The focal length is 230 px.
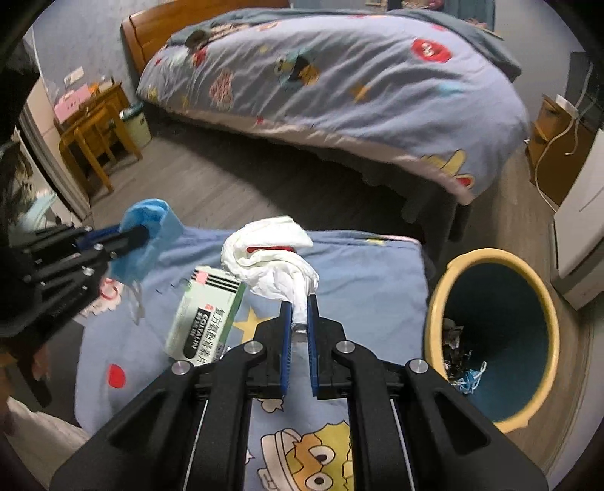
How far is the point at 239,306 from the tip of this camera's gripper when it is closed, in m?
0.172

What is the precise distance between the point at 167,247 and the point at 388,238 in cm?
27.8

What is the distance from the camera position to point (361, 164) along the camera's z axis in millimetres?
490

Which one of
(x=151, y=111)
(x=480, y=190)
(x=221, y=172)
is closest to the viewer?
(x=480, y=190)

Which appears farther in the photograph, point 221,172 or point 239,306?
point 221,172

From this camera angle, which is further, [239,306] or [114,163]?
[114,163]

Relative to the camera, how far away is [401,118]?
0.971 feet

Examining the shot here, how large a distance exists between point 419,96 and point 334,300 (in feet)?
1.079

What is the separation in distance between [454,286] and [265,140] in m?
0.902

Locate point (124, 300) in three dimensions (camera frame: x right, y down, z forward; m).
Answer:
(-0.280, 0.085, 0.289)

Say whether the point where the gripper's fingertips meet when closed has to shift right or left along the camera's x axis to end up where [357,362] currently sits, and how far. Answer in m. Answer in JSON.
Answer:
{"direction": "right", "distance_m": 0.018}

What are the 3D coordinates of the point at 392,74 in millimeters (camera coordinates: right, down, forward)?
(159, -295, 292)

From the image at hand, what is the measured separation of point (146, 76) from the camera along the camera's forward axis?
971 mm

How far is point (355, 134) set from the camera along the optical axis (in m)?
0.372

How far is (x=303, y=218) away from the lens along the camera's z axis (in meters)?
0.661

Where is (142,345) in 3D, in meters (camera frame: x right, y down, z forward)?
(-0.220, 0.138, 0.251)

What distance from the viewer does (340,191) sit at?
27.88 inches

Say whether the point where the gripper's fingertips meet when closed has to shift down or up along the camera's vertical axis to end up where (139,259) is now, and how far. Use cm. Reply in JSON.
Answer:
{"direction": "up", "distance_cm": 2.7}

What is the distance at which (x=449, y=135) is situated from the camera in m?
0.233

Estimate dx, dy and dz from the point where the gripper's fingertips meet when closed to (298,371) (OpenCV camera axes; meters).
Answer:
(-0.002, 0.100, 0.100)

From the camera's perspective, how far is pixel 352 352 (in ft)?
0.235

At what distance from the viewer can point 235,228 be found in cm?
66.1

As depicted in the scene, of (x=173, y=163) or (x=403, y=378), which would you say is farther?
(x=173, y=163)

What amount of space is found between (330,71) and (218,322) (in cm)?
50.5

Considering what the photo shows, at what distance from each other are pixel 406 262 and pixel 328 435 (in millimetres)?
233

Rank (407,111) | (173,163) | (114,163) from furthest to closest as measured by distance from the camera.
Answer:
(114,163)
(173,163)
(407,111)

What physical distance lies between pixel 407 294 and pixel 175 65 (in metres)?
1.335
